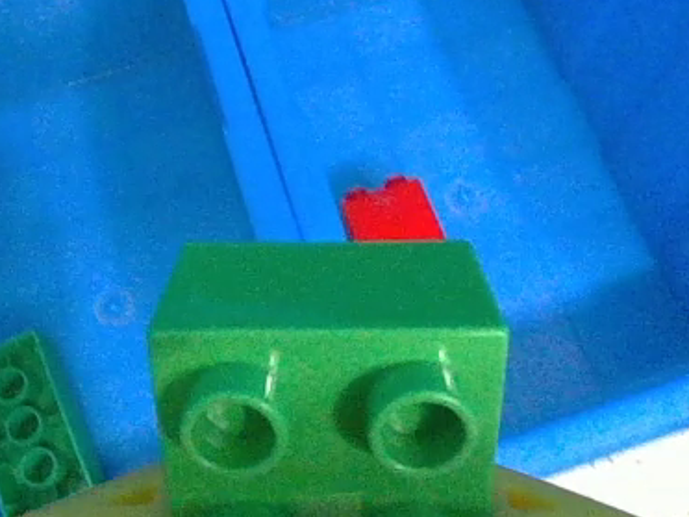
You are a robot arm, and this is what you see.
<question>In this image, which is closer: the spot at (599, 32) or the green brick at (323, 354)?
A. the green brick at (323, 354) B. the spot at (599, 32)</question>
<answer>A. the green brick at (323, 354)</answer>
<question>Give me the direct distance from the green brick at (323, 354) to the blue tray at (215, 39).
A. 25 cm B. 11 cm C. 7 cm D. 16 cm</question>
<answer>D. 16 cm</answer>
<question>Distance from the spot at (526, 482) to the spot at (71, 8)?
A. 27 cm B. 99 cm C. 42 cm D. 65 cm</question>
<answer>A. 27 cm</answer>
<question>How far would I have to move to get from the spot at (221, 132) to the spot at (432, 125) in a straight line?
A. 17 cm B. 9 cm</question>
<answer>B. 9 cm</answer>
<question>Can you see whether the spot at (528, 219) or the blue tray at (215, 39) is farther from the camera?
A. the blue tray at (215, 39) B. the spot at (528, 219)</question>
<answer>B. the spot at (528, 219)</answer>
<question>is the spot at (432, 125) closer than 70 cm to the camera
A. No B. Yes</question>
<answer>B. Yes</answer>
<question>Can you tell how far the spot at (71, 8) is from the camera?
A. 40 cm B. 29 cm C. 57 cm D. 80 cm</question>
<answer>B. 29 cm</answer>
